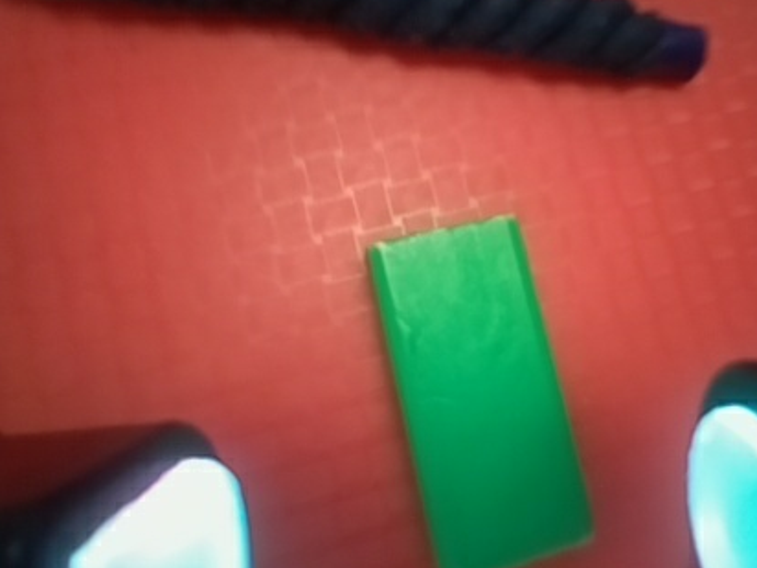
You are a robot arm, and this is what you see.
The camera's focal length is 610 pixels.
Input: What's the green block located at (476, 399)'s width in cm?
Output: 2.9
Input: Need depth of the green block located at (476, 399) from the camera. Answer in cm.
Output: 10.7
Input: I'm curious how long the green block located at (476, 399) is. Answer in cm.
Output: 6.0
